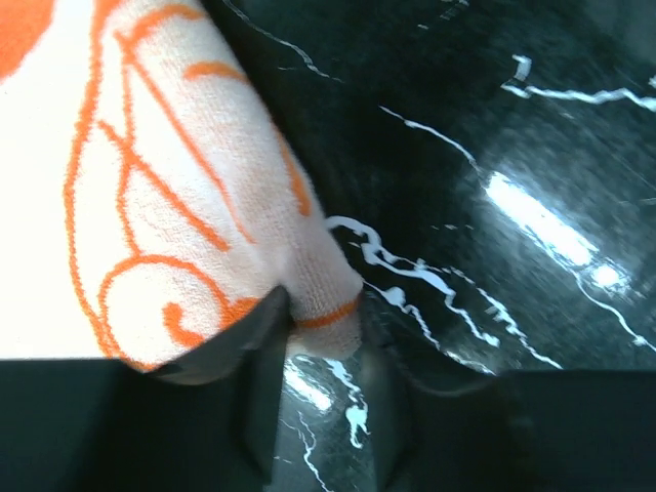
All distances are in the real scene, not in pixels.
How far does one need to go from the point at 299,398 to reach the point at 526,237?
0.113 metres

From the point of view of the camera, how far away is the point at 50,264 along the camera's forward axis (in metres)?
0.159

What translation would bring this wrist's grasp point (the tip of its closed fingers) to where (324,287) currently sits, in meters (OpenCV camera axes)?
(0.000, -0.007, -0.021)

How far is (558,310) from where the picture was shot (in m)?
0.137

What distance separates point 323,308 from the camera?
128 mm

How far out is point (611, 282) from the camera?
5.14 inches

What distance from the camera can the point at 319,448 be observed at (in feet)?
0.584

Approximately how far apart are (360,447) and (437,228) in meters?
0.101

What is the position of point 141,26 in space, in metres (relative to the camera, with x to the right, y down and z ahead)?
(-0.057, -0.068, 0.119)

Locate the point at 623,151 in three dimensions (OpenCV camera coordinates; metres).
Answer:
(0.090, -0.030, 0.121)

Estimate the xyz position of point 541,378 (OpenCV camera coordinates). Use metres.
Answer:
(0.019, 0.011, 0.035)

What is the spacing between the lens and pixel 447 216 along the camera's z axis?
0.139 m

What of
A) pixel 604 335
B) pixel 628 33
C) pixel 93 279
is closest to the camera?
pixel 628 33

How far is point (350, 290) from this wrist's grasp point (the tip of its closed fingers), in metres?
0.021

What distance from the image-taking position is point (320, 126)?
0.144 metres

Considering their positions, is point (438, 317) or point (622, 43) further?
point (438, 317)

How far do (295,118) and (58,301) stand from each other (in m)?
0.122

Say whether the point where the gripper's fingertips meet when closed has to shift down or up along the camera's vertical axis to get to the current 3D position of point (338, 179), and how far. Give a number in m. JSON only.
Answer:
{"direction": "up", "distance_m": 0.045}

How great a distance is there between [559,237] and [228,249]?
11.3cm

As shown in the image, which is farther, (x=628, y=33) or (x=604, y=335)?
(x=604, y=335)

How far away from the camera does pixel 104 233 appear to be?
15.1 cm

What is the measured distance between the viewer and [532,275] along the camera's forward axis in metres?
0.137

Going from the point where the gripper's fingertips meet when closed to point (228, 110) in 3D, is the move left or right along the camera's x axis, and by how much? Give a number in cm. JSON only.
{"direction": "left", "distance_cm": 2.9}

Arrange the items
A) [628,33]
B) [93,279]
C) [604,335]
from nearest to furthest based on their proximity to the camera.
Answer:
1. [628,33]
2. [604,335]
3. [93,279]

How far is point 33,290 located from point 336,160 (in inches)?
5.36

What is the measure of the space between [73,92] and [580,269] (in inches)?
7.33

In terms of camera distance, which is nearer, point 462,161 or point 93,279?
point 462,161
